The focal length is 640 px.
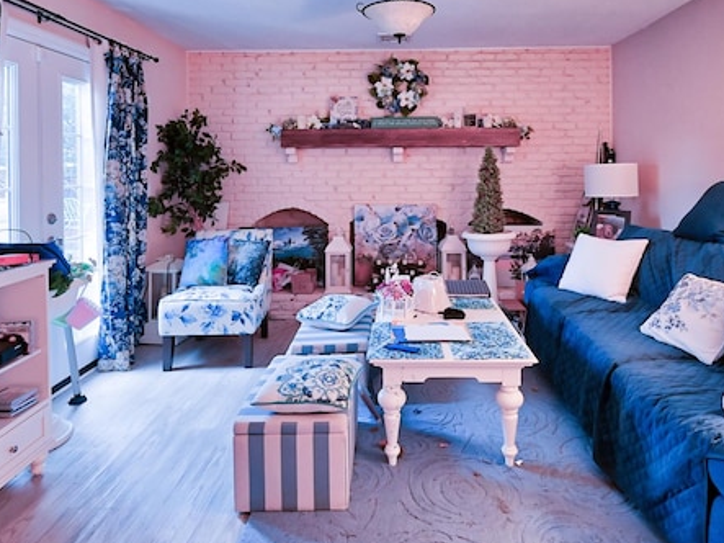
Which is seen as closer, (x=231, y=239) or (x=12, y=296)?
(x=12, y=296)

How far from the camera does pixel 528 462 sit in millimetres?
2725

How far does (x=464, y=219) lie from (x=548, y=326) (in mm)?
2038

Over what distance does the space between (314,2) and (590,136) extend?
2790mm

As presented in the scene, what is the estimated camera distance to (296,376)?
2.46 metres

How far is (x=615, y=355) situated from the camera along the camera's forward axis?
110 inches

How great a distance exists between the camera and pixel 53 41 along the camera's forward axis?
3.64 metres

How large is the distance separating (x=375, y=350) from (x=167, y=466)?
103 centimetres

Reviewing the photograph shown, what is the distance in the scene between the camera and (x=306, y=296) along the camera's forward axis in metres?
5.64

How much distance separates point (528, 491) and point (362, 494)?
654mm

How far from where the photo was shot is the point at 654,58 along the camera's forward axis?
184 inches

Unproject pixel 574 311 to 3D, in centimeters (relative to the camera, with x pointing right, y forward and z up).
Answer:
(123, 365, -23)

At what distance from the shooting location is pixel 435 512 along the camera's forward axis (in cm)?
231

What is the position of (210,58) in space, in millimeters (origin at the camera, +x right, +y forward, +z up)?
(-1334, 5699, 1874)

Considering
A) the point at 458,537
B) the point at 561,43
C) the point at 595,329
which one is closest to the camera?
the point at 458,537

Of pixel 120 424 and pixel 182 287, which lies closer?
pixel 120 424

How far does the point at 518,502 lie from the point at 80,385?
275cm

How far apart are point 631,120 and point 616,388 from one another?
3.27 m

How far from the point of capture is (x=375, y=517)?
2284 millimetres

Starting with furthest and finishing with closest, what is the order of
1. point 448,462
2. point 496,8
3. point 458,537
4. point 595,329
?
point 496,8, point 595,329, point 448,462, point 458,537

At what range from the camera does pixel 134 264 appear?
4.44m

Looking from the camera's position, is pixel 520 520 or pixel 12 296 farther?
pixel 12 296

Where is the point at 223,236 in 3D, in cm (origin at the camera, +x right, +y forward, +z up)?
(-104, 481, 26)
